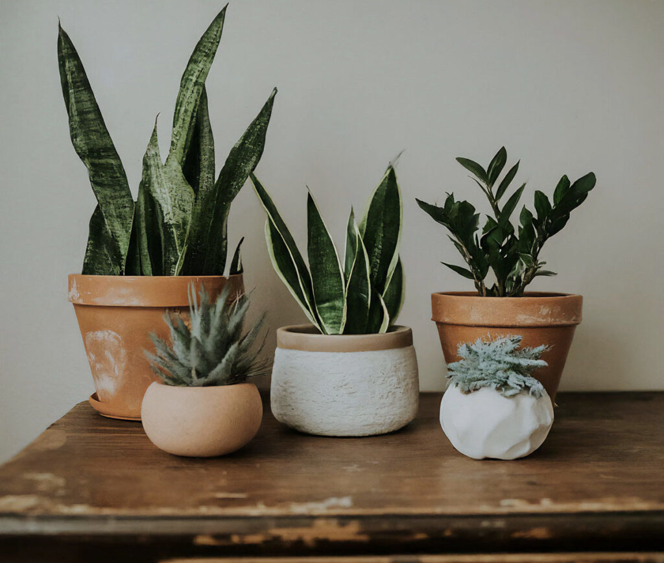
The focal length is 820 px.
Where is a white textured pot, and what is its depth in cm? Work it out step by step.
Location: (344, 382)
Endpoints: (273, 379), (419, 384)
Apparent span = √((419 - 273)² + (384 - 379)²) = 146 px
True span ≈ 15.8 cm
Depth = focal length × true span / apparent span = 820 × 15.8 / 146 = 88.7 cm
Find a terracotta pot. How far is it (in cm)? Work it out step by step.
Location: (129, 329)
Endpoints: (90, 403), (161, 276)
Apparent span = √((161 - 90)² + (403 - 276)²) = 145 px
True span ≈ 16.2 cm
Depth = focal length × true span / apparent span = 820 × 16.2 / 145 = 91.6 cm
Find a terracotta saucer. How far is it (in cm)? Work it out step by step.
Location: (107, 410)
Endpoints: (87, 399), (139, 421)
Apparent span = √((139 - 87)² + (421 - 399)²) = 56 px
True span ≈ 6.5 cm
Depth = focal length × true span / apparent span = 820 × 6.5 / 56 = 95.2 cm
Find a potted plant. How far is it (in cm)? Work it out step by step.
Location: (150, 224)
Endpoints: (117, 416), (224, 11)
Apparent span = √((224 - 117)² + (416 - 11)²) = 419 px
True span ≈ 47.8 cm
Depth = focal length × true span / apparent span = 820 × 47.8 / 419 = 93.5 cm
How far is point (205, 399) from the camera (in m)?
0.797
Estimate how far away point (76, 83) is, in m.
0.921
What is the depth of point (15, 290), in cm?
115.0
